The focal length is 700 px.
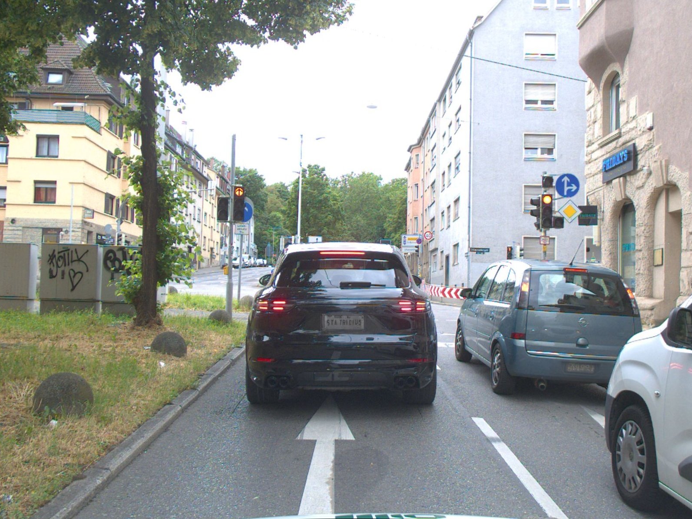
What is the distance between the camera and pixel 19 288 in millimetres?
13983

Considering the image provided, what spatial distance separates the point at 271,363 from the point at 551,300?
3652mm

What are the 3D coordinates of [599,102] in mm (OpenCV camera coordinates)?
(6927, -4093, 19015)

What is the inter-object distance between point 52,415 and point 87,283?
886 cm

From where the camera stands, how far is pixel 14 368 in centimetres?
706

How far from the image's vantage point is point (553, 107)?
125ft

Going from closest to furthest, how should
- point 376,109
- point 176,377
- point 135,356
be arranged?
point 176,377, point 135,356, point 376,109

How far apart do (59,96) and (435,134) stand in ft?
91.6

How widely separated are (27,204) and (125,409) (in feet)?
152

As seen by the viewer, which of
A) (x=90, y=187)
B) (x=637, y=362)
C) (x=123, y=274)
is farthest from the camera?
(x=90, y=187)

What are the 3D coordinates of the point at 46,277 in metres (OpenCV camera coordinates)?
(-5.99, 0.35, 14.05)

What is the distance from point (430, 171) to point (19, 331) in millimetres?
50962

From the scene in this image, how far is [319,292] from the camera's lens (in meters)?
6.72

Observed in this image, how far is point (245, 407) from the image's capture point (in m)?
7.24

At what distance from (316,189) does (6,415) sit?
191 ft

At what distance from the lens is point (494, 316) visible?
8797 millimetres

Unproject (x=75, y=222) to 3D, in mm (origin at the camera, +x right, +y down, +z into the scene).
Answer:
(-18472, -2379, 47936)

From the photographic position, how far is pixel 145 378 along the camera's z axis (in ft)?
25.4

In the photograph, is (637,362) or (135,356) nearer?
(637,362)

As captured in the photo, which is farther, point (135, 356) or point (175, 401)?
point (135, 356)

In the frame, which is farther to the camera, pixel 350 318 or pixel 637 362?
pixel 350 318

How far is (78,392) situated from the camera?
5909 mm

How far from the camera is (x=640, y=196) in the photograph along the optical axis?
16.2 meters
